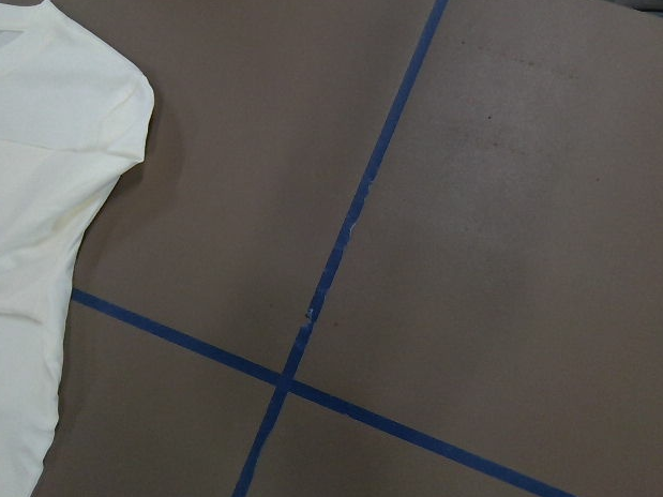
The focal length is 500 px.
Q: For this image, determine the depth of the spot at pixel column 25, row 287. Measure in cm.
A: 41.3
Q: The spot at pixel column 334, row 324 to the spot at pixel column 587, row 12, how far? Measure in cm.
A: 34.4
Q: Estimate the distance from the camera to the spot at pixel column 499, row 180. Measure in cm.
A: 40.5
